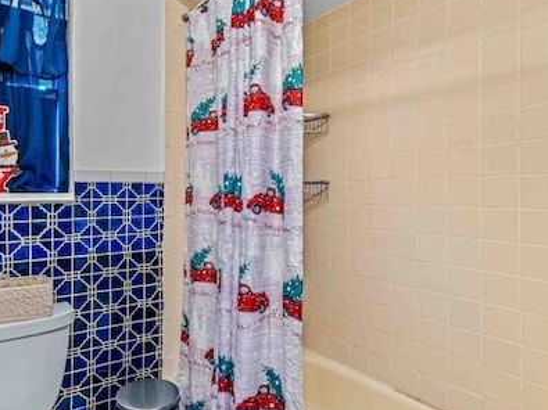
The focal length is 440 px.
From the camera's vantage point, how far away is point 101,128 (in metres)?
1.70

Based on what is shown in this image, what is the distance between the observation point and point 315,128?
90.3 inches

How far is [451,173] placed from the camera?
1.74 metres

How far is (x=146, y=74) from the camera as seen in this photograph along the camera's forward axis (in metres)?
1.83

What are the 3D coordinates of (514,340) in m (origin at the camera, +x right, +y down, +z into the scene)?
(0.78, 0.45, 1.58)

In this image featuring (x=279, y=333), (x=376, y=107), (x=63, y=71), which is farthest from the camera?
(x=376, y=107)

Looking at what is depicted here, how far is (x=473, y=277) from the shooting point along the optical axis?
168 centimetres

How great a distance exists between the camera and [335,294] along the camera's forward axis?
219cm

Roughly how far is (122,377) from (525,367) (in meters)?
1.47

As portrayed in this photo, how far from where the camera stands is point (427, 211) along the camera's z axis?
5.96ft

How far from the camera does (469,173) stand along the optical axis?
169 centimetres

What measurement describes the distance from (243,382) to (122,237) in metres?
0.79

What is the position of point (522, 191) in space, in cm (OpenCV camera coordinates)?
(79, -4, 155)

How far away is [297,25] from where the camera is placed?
131 cm

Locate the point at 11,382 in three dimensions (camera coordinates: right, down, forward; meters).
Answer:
(-0.84, 0.57, 1.28)

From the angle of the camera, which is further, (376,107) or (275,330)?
(376,107)

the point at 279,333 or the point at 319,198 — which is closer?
the point at 279,333

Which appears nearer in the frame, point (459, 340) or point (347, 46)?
point (459, 340)

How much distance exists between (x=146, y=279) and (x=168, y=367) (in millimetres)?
423

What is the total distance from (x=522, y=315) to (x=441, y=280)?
0.92 feet

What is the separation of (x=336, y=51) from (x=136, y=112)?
1.01 meters

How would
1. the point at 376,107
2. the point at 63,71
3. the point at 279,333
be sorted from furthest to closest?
the point at 376,107 > the point at 63,71 > the point at 279,333

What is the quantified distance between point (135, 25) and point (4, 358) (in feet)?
4.53
